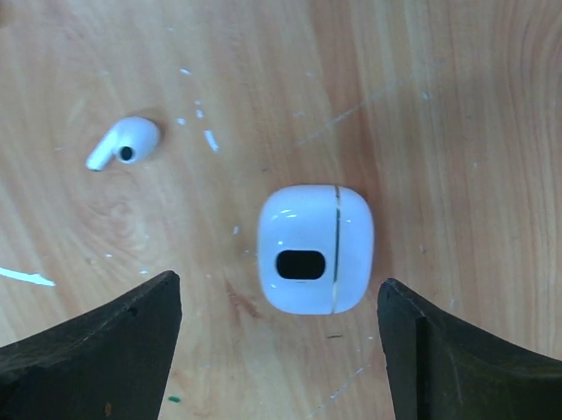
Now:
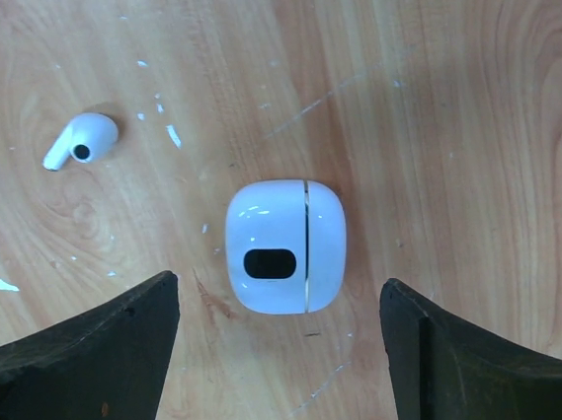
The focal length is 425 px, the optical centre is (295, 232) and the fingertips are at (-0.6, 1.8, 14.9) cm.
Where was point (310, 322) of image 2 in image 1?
[333, 324]
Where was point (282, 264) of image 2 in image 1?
[313, 265]
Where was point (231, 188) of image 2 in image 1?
[264, 192]
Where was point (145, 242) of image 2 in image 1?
[178, 241]
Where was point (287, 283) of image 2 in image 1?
[316, 284]
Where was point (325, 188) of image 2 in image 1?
[354, 194]
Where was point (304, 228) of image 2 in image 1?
[335, 231]
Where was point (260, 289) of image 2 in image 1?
[288, 289]
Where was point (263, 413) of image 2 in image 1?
[282, 413]
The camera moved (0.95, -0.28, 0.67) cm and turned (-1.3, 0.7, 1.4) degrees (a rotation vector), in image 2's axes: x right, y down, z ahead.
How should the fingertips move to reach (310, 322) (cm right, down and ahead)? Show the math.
Same point in image 1: (333, 324)
Lens distortion: small
Without the rotation = (333, 324) rotated by (1.3, -0.7, -1.4) degrees = (330, 313)
Shift in x = 330 - 310 = 20 px
Pixels from centre = 330 - 295 = 35 px
Depth = (focal length * move right - pixels from centre * move ahead) / shift = (425 * 0.95 - 35 * 0.67) / 20 = (403.75 - 23.45) / 20 = 380.3 / 20 = 19.0 cm
Right of the camera = (x - centre x) * depth / focal length = (310 - 295) * 19.0 / 425 = 0.7 cm
Down from the camera = (y - centre y) * depth / focal length = (322 - 232) * 19.0 / 425 = 4.0 cm
From the fingertips = (right, down, depth) - fingertips = (0.7, 4.0, 19.0) - (-0.6, 1.8, 14.9) = (1.3, 2.2, 4.1) cm
Between the fingers? no
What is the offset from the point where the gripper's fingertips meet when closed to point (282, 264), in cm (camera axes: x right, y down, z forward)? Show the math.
Same point in image 1: (313, 265)
Lens distortion: small
Without the rotation = (313, 265) rotated by (1.3, -0.7, -1.4) degrees = (308, 255)
Shift in x = 308 - 282 = 26 px
Pixels from centre = 308 - 295 = 13 px
Depth = (focal length * move right - pixels from centre * move ahead) / shift = (425 * 0.95 - 13 * 0.67) / 26 = (403.75 - 8.71) / 26 = 395.04 / 26 = 15.2 cm
Right of the camera = (x - centre x) * depth / focal length = (282 - 295) * 15.2 / 425 = -0.5 cm
Down from the camera = (y - centre y) * depth / focal length = (264 - 232) * 15.2 / 425 = 1.1 cm
From the fingertips = (right, down, depth) - fingertips = (-0.5, 1.1, 15.2) - (-0.6, 1.8, 14.9) = (0.1, -0.7, 0.3) cm
Between the fingers? maybe
